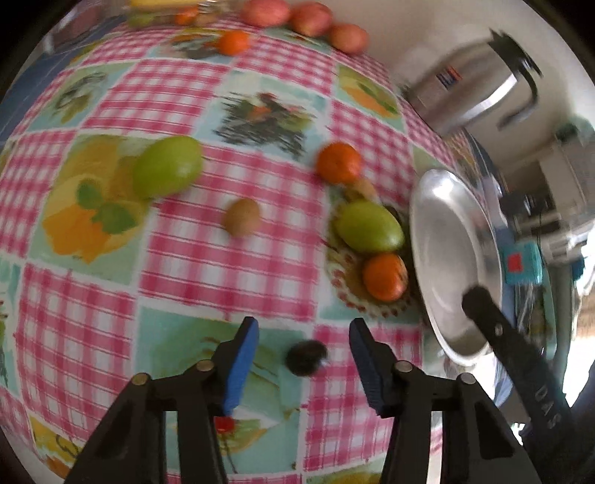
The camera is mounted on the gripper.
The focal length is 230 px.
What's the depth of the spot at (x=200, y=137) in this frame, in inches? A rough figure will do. Roughly 6 inches from the viewpoint.
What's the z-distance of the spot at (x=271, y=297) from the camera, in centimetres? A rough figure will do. Somewhere near 15 centimetres.
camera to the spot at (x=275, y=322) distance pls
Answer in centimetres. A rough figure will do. Estimated at 15 centimetres.
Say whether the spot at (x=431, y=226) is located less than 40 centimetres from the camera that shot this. Yes.
